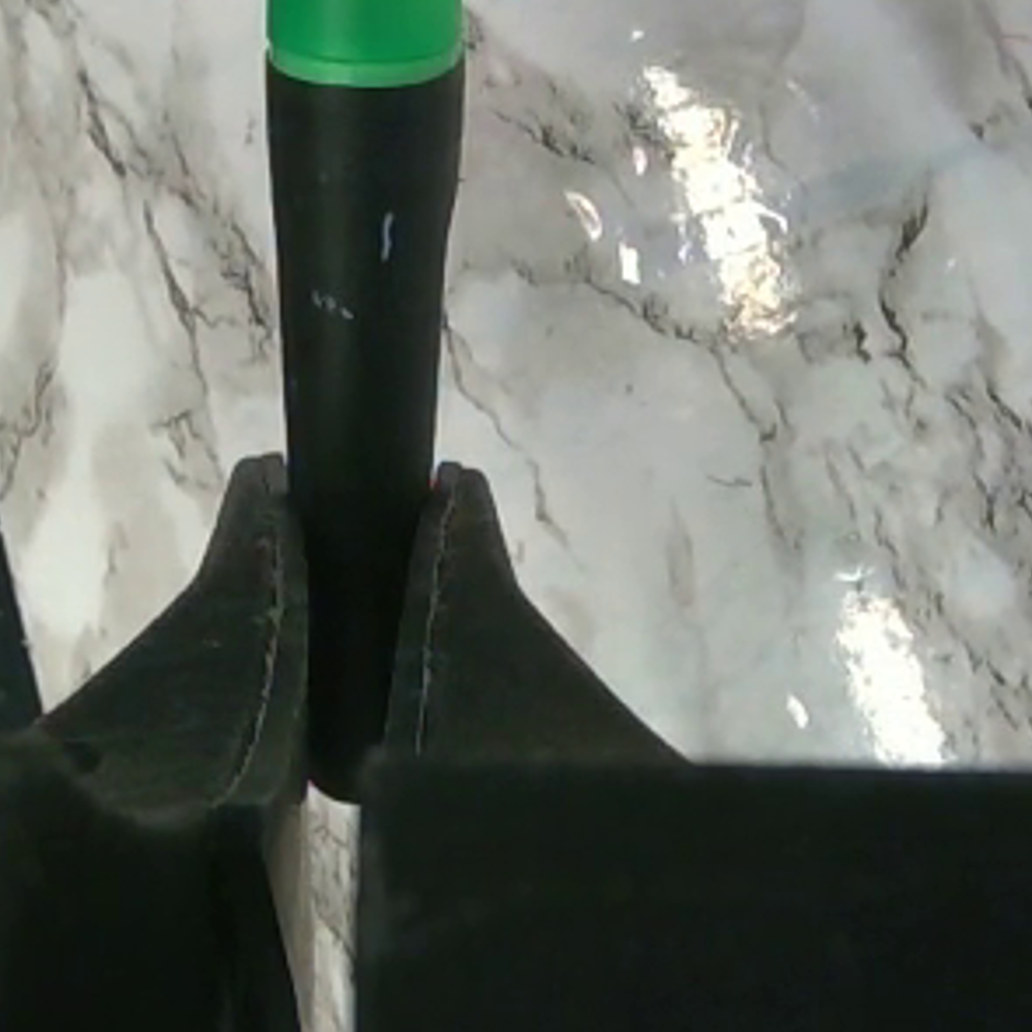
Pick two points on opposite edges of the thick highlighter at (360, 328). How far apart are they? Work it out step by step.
Physical span ≈ 1.4 cm
Endpoints: (281, 328), (439, 328)
Span in pixels = 439 − 281 = 158 px
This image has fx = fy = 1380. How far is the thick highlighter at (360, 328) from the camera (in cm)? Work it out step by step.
Distance = focal length × physical span / span in pixels = 1380 × 1.4 / 158 = 12.2 cm
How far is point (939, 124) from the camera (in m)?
0.235
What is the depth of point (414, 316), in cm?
11.7
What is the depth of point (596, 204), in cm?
26.8
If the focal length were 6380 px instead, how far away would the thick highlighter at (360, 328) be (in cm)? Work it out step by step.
Distance = focal length × physical span / span in pixels = 6380 × 1.4 / 158 = 56.5 cm
